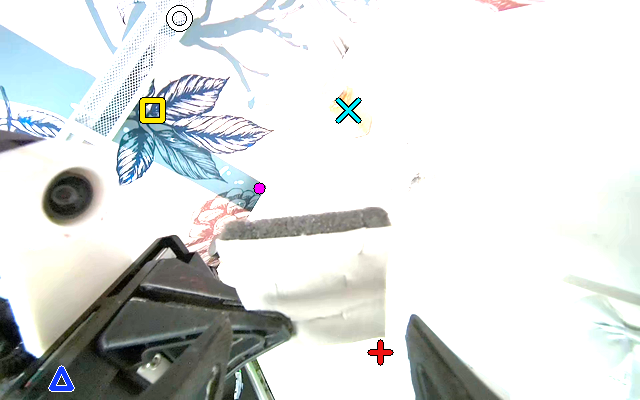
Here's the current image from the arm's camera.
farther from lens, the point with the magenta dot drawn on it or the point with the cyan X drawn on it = the point with the magenta dot drawn on it
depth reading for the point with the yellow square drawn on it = 48 centimeters
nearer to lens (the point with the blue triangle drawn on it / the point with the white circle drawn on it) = the point with the blue triangle drawn on it
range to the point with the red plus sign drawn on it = 29 centimeters
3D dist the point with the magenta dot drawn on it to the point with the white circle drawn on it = 40 centimeters
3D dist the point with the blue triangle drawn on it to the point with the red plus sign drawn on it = 30 centimeters
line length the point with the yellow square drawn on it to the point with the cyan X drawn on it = 41 centimeters
